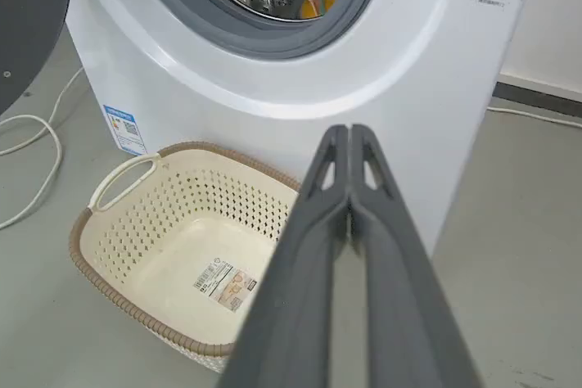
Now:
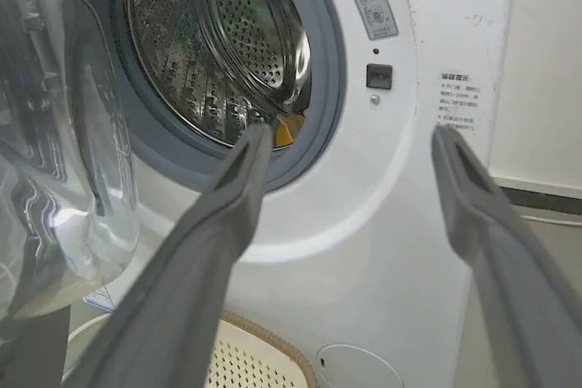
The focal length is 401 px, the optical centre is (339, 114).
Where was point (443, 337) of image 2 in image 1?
[440, 193]
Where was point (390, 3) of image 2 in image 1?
out of view
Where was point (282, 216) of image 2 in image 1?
[305, 81]
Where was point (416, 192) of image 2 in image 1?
[439, 63]
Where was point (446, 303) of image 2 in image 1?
[448, 164]
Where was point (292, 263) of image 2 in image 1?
[315, 123]
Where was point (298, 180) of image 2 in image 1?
[330, 46]
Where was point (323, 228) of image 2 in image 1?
[347, 93]
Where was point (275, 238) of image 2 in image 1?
[294, 100]
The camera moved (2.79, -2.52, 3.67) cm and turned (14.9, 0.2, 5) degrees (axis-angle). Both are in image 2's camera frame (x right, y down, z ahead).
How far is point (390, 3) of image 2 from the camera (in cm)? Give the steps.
Same point in image 1: out of view, so can't triangulate
Depth by eye ≈ 31.8 cm
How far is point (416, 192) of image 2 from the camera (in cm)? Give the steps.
Same point in image 1: (439, 63)
Lens distortion: small
Without the rotation = (439, 63) rotated by (-14.9, -0.2, -5) degrees = (437, 159)
Parallax in y = 159 - 192 = -33 px
Pixels from centre = 159 - 114 = 45 px
Depth = (focal length * move down - pixels from centre * move ahead) / parallax = (401 * (-2.52) - 45 * 3.67) / (-33) = (-1010.52 - 165.15) / (-33) = -1175.67 / (-33) = 35.6 cm
